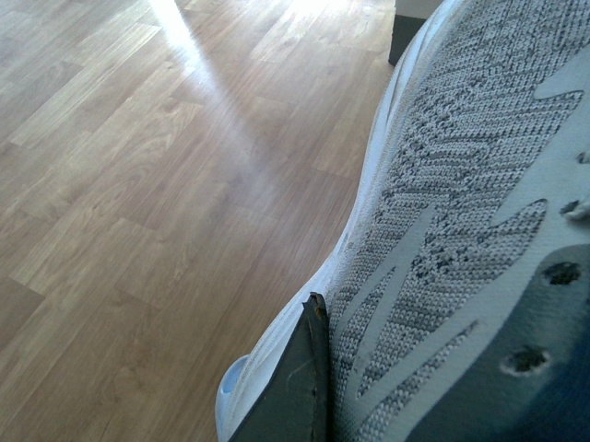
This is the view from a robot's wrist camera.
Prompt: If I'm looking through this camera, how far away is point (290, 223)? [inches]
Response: 24.0in, roughly.

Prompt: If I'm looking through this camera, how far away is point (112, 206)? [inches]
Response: 26.8in, roughly.

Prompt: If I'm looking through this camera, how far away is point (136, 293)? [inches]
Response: 22.8in, roughly.

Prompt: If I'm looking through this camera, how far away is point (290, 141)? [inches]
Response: 28.1in, roughly.

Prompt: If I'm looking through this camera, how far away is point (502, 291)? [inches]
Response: 2.4in, roughly.

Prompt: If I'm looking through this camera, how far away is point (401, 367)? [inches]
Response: 2.6in, roughly.

